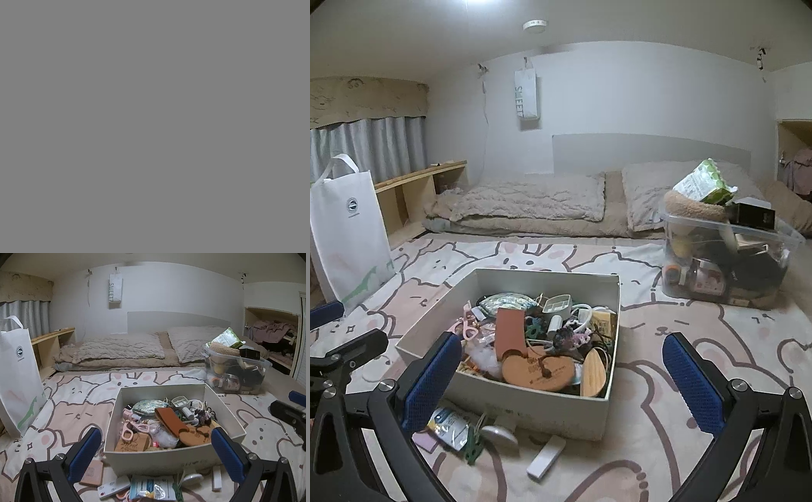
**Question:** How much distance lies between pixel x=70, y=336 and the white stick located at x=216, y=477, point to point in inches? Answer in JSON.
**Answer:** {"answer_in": 60.2}

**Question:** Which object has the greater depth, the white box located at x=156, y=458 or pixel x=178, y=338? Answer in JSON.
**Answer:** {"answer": "pixel x=178, y=338"}

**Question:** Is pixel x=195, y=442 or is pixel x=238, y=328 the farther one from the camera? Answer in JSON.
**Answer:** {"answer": "pixel x=238, y=328"}

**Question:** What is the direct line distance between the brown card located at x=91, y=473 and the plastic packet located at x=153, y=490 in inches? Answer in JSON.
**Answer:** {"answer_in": 6.2}

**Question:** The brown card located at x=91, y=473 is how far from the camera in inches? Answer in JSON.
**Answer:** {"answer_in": 9.2}

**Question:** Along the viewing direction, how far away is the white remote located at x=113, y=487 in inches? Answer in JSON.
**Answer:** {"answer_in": 8.0}

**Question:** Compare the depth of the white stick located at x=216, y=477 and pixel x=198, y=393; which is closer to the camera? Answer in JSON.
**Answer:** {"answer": "white stick located at x=216, y=477"}

